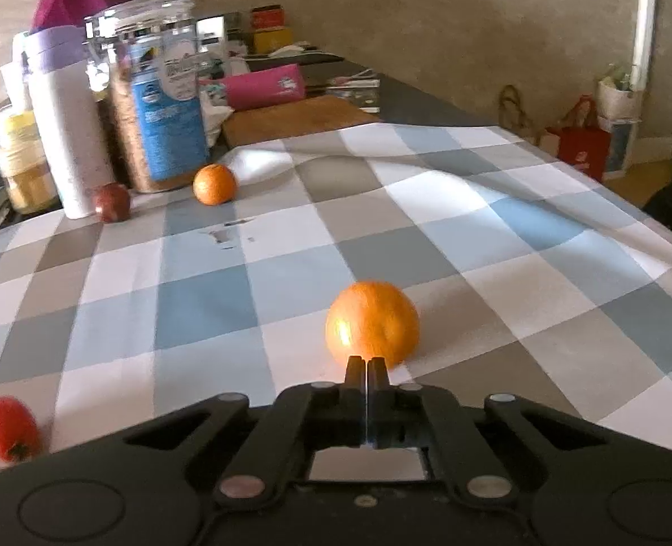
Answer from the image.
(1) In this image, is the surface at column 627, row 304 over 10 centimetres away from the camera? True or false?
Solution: true
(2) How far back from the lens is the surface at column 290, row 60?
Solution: 96.8 centimetres
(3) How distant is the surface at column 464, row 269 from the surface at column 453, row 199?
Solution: 8.8 centimetres
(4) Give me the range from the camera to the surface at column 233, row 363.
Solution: 21.3 centimetres
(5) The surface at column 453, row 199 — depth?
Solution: 32.8 centimetres
